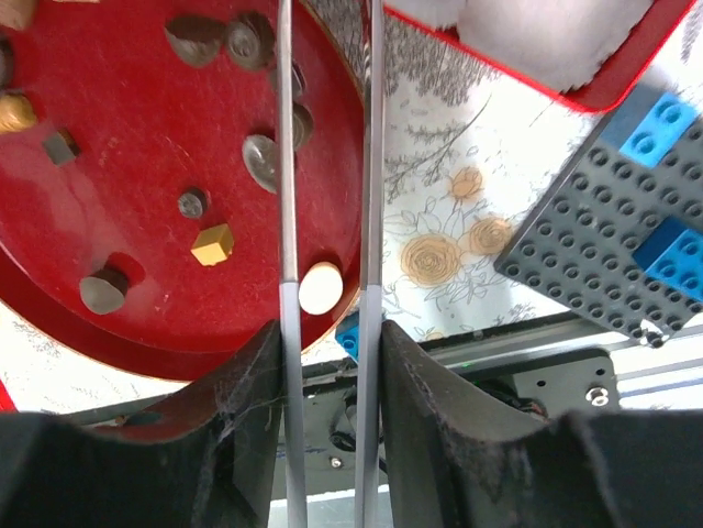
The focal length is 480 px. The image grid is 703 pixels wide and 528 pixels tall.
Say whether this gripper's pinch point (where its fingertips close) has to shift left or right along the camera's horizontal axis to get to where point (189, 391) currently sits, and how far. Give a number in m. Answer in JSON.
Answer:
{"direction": "left", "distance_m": 0.024}

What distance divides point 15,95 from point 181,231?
0.412ft

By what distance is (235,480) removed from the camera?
0.220ft

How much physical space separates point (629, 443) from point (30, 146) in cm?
36.3

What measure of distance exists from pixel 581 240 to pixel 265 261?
203mm

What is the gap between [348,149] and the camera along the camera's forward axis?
28.4 cm

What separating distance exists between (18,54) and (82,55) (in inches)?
1.60

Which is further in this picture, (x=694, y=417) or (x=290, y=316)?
(x=290, y=316)

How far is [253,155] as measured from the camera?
27.3 centimetres

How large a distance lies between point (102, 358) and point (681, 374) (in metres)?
0.427

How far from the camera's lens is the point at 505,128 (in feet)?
0.903

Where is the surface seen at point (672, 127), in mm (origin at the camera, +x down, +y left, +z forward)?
(-65, -152, 230)

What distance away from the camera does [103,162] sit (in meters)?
0.301

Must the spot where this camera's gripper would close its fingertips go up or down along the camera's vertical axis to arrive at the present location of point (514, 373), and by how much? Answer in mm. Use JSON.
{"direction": "down", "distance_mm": 59}

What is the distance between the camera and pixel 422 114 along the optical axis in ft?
0.902

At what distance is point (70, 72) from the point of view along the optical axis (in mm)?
275

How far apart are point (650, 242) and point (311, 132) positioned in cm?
21.0

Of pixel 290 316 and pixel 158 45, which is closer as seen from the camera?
pixel 290 316

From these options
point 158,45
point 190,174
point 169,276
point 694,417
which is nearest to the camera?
point 694,417

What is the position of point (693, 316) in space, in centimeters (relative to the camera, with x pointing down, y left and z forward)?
(3.4, -22.0, 31.1)

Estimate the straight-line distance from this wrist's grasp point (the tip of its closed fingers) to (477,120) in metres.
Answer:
0.179

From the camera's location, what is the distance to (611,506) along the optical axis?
1.20 inches

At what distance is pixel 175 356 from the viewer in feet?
1.215

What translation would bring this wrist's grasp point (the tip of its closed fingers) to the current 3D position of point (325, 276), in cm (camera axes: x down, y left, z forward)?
(-1.2, 1.1, 16.1)

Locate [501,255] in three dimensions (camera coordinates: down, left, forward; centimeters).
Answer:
(-0.5, -9.7, 31.1)

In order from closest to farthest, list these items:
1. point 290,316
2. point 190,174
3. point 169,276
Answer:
1. point 290,316
2. point 190,174
3. point 169,276

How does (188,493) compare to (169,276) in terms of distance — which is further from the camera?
(169,276)
